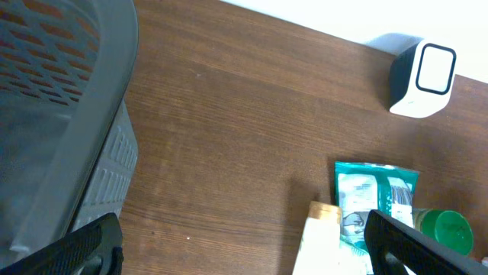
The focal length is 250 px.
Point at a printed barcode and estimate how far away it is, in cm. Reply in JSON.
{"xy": [400, 193], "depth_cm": 40.2}
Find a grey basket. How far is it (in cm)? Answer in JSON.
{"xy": [69, 38], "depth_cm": 20.3}
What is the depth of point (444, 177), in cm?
48.9
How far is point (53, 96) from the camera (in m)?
0.327
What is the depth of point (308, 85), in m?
0.477
